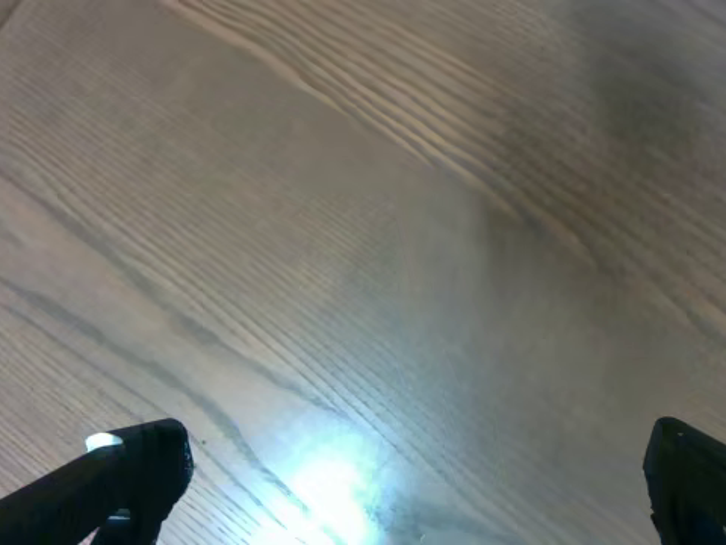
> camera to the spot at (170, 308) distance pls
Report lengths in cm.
Measured from the camera, the spot at (170, 308) is 38.0 centimetres away.
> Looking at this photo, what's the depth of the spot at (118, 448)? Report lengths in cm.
The estimated depth of the spot at (118, 448) from the camera is 8.5 centimetres.
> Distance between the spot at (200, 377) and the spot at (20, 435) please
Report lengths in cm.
The spot at (200, 377) and the spot at (20, 435) are 15.1 centimetres apart.
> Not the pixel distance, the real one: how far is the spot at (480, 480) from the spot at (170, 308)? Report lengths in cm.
Straight-line distance, the spot at (480, 480) to the spot at (170, 308): 25.7 centimetres.
